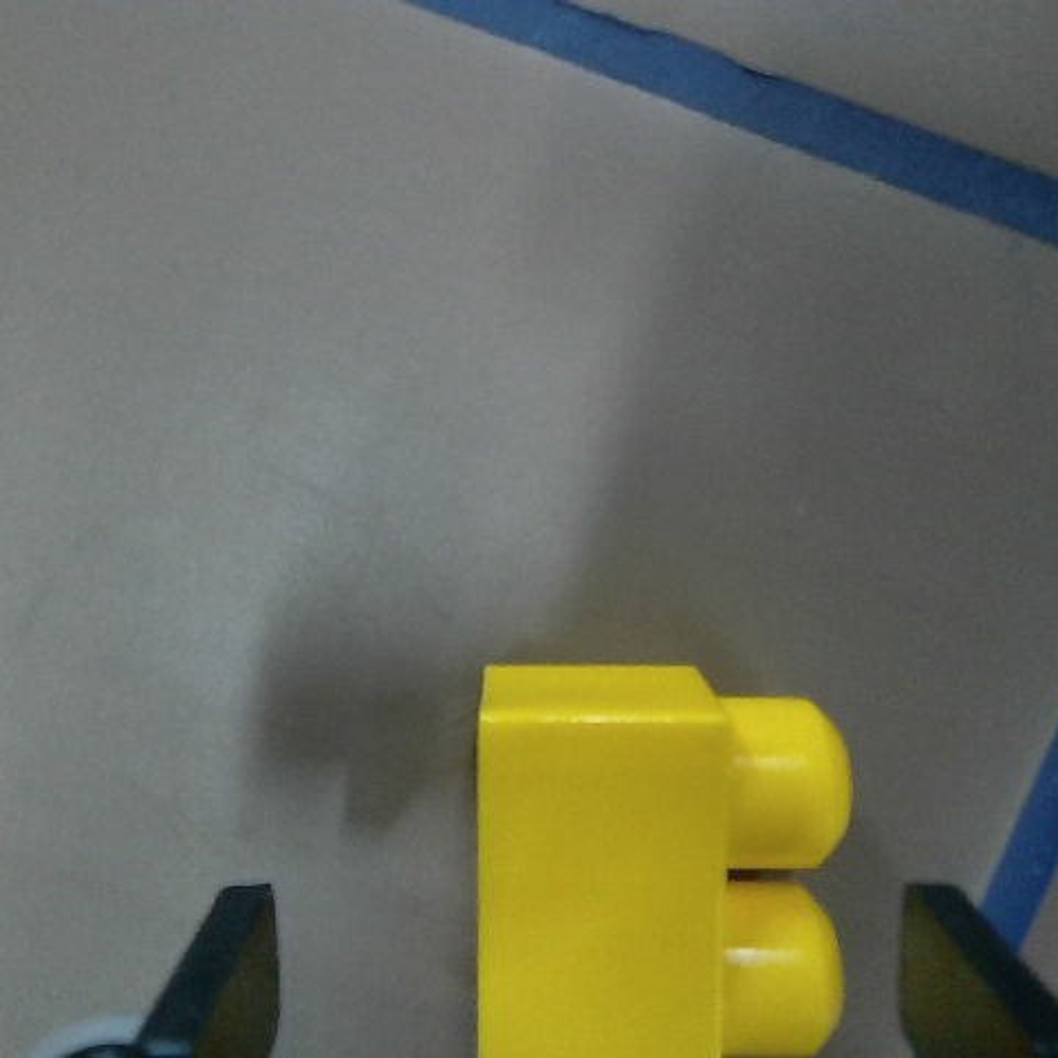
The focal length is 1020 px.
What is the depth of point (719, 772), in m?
0.15
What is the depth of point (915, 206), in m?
0.17
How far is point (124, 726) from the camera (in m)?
0.18
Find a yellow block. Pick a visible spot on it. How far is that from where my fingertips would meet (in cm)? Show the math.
Where the fingertips would meet: pixel (596, 899), depth ≈ 16.0 cm
Yellow block: pixel (631, 783), depth ≈ 15.1 cm
Ahead = object depth - fingertip depth = 15.1 - 16.0 = -0.9 cm
Right of the fingertips ≈ 0.4 cm
Down from the fingertips ≈ -2.1 cm
Distance = √(ahead² + right² + down²) = √((-0.9)² + 0.4² + (-2.1)²) = 2.3 cm
